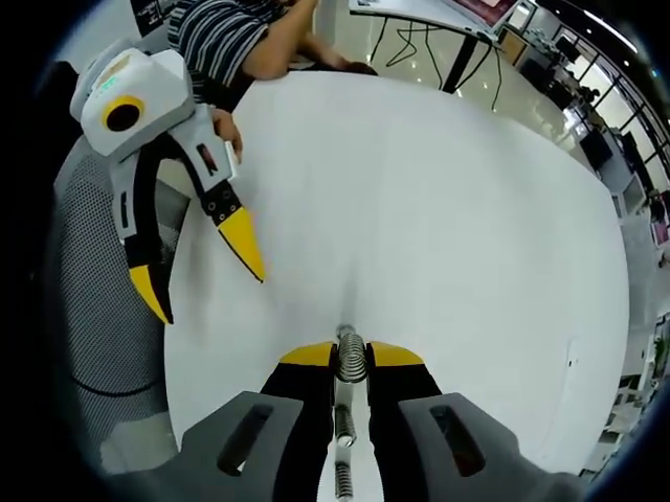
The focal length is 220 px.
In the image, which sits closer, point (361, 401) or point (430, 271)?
point (361, 401)

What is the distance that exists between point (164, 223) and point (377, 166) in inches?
10.39

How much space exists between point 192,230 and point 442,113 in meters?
0.399

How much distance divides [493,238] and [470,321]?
106mm

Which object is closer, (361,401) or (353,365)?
(353,365)

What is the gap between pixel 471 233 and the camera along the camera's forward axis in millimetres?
226

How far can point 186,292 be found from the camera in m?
0.191

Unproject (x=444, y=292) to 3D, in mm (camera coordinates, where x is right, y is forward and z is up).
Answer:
(103, 205, -44)

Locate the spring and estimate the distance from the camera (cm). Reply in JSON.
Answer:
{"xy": [352, 358], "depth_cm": 10.3}

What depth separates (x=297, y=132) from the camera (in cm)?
25.6

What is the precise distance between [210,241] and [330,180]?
0.147m

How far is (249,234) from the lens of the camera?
131 mm

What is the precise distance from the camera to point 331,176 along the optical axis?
0.777 feet

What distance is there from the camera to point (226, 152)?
0.121m

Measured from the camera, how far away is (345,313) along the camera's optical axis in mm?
195

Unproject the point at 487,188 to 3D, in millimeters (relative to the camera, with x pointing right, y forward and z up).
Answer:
(196, 248, 82)

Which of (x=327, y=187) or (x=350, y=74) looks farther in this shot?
(x=350, y=74)

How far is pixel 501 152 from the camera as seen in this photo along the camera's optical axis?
0.901ft
